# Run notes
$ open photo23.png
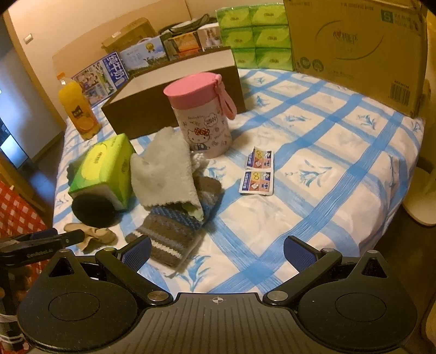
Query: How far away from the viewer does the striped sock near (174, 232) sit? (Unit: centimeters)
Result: 24.9 cm
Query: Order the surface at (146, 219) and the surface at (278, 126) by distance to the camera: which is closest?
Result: the surface at (146, 219)
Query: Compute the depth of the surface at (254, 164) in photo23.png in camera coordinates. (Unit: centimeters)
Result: 33.1 cm
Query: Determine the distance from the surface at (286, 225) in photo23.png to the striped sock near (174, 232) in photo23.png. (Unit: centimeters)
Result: 14.3 cm
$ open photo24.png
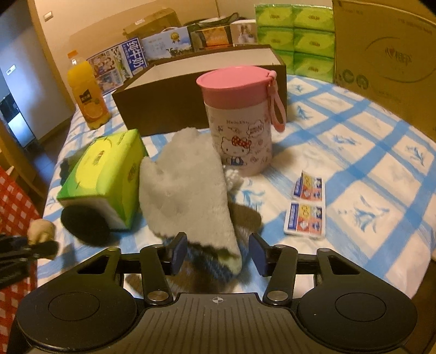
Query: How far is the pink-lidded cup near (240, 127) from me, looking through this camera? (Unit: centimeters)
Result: 23.4 cm
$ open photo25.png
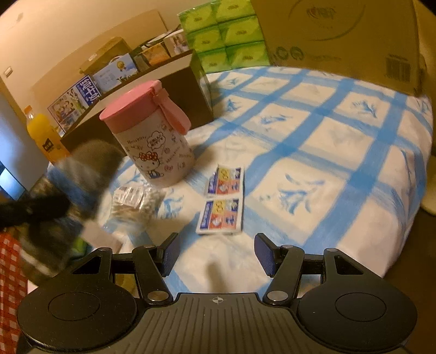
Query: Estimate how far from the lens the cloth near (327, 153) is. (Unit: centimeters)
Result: 23.0 cm
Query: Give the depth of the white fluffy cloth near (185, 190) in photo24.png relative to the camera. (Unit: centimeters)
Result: 22.6 cm
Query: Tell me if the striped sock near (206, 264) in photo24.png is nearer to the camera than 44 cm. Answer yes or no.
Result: yes
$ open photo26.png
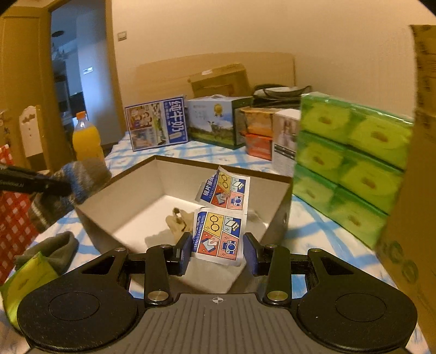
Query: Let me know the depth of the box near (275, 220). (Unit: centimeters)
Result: 25.9 cm
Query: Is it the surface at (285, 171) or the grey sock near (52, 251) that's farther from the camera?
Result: the surface at (285, 171)
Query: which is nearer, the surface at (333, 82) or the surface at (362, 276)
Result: the surface at (362, 276)
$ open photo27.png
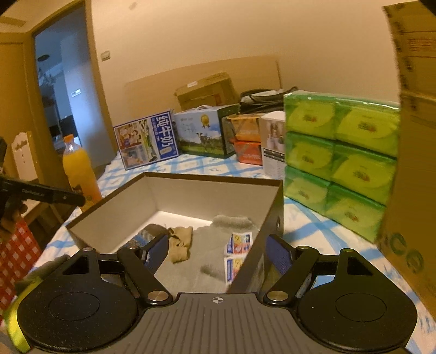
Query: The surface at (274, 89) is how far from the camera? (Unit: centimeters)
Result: 160.7 cm
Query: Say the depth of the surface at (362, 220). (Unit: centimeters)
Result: 30.5 cm
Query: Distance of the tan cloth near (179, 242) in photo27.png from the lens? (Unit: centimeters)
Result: 38.1 cm
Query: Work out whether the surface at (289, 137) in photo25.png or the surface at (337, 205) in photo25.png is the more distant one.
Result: the surface at (289, 137) in photo25.png
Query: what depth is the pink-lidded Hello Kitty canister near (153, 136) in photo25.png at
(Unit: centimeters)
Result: 24.2 cm
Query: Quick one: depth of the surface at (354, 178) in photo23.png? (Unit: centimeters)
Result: 25.9 cm
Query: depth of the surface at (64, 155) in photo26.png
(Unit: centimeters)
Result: 164.6 cm
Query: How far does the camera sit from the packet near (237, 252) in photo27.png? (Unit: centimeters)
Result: 32.0 cm
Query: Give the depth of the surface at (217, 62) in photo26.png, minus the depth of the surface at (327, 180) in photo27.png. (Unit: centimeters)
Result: 106.6 cm
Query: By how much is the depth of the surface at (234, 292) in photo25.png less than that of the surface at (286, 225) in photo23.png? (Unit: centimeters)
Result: 8.4 cm
